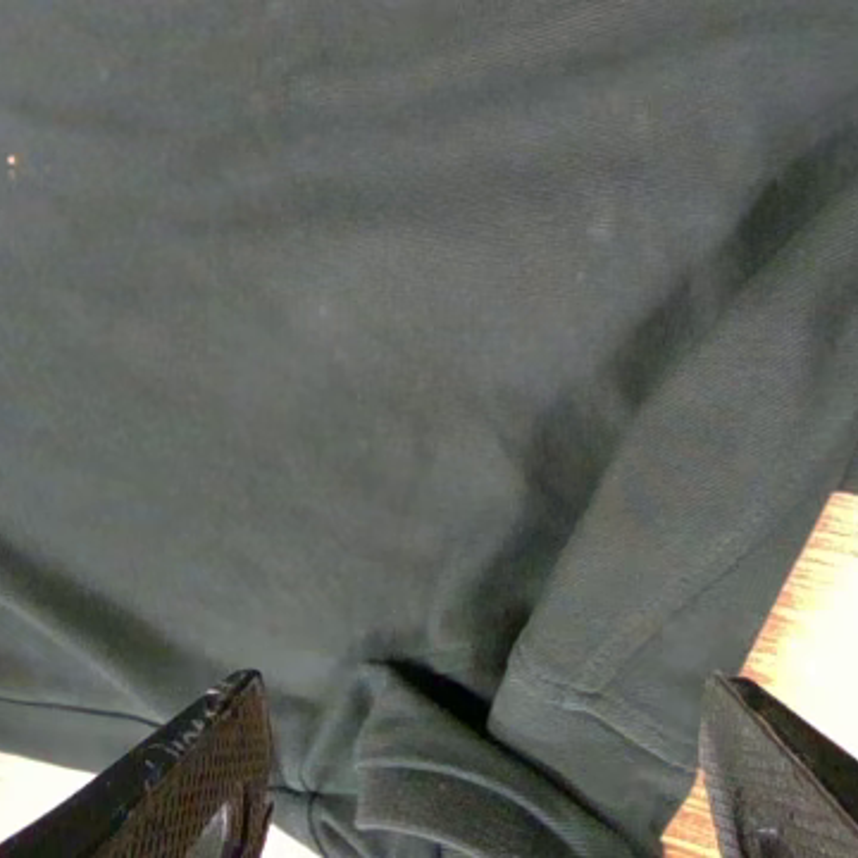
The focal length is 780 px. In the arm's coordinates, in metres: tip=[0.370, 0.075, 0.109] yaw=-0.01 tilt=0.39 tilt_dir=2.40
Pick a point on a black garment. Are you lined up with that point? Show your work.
Black garment: at (349, 337)
Where the gripper would land: (631, 493)
Error right in the image ≈ -0.085 m
Error up in the image ≈ 0.038 m
Image right, in the arm's axes = (cos(yaw), sin(yaw)) = (cos(-0.01), sin(-0.01)) = (1.000, -0.010)
Image up, in the arm's axes = (-sin(yaw), cos(yaw)) = (0.010, 1.000)
Move = error right * image right + error up * image up = -0.085 * (1.000, -0.010) + 0.038 * (0.010, 1.000) = (-0.085, 0.039) m
Target = tip + move = (0.370, 0.075) + (-0.085, 0.039) = (0.285, 0.114) m
Length of the move = sqrt((-0.085)^2 + 0.039^2) = 0.094 m
Lined up (within 0.02 m)? 0.094 >= 0.02, so no
